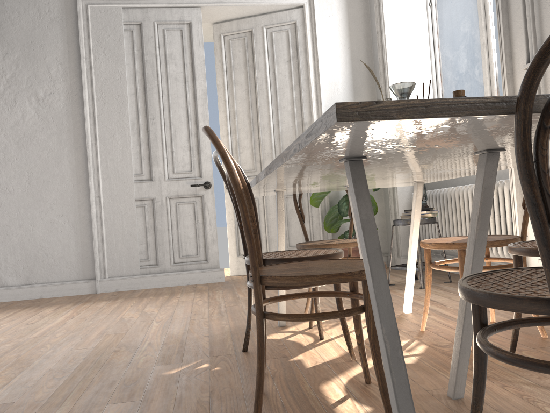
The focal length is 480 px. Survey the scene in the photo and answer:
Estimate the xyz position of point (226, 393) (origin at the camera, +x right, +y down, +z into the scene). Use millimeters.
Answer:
(-174, 654, 1707)

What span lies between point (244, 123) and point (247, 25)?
1.07 meters

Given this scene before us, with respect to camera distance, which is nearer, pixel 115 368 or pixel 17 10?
pixel 115 368

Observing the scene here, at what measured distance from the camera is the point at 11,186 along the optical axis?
15.0 ft

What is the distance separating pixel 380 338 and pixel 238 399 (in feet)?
2.59

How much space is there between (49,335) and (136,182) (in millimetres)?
2130

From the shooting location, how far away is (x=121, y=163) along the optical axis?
4.72 meters

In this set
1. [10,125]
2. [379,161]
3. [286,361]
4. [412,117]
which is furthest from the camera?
[10,125]

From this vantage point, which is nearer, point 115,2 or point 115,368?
point 115,368

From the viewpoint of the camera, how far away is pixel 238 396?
1.67 meters

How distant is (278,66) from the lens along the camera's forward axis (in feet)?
16.8

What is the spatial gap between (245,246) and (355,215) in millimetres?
1109

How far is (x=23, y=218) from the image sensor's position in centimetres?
459

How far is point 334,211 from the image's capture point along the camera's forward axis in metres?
4.80

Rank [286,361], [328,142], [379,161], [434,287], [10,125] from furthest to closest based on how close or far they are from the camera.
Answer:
[10,125] → [434,287] → [286,361] → [379,161] → [328,142]

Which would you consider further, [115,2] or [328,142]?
[115,2]

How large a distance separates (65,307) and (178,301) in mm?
977

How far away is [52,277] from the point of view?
4610 mm

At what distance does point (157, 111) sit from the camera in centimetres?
480

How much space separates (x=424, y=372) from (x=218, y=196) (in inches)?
1759

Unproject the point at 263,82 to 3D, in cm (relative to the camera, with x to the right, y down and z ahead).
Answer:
(-12, -138, 515)

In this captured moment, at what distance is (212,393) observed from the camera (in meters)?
1.71

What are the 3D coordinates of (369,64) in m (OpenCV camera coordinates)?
(1.02, -1.57, 5.11)
